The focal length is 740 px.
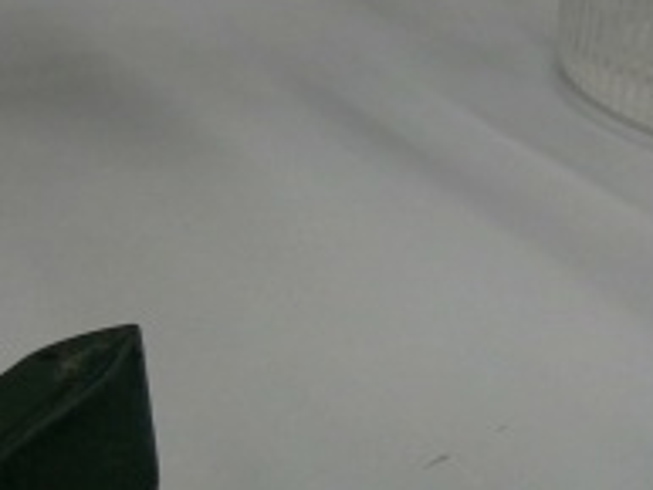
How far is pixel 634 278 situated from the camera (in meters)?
0.218

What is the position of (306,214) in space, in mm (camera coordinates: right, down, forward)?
(-6, -10, 257)

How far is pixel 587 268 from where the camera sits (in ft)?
0.734

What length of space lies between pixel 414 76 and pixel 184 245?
5.69 inches

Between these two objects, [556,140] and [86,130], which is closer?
[556,140]

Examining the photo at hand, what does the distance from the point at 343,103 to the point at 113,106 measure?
95mm

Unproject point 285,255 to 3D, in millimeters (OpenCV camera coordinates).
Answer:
(-12, 4, 241)

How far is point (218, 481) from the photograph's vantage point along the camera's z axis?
0.175 meters

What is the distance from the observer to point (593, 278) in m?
0.220

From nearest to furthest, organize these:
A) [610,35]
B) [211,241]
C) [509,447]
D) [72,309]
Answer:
[509,447] → [72,309] → [211,241] → [610,35]

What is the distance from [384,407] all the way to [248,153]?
136mm

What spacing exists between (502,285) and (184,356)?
0.312 feet

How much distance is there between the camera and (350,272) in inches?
9.12

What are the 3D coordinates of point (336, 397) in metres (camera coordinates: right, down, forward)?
(0.003, 0.040, 0.192)

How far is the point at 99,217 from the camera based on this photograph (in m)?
0.264

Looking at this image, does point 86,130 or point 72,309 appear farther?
point 86,130

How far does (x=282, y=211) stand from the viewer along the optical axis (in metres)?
0.260

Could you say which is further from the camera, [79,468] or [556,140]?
[556,140]

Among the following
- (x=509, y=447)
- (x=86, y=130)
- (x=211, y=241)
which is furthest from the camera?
(x=86, y=130)

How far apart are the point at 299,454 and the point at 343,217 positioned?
3.86 inches

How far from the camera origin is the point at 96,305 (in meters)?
0.228

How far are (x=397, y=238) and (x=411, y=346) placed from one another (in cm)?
5.0

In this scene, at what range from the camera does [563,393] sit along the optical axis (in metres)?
0.185
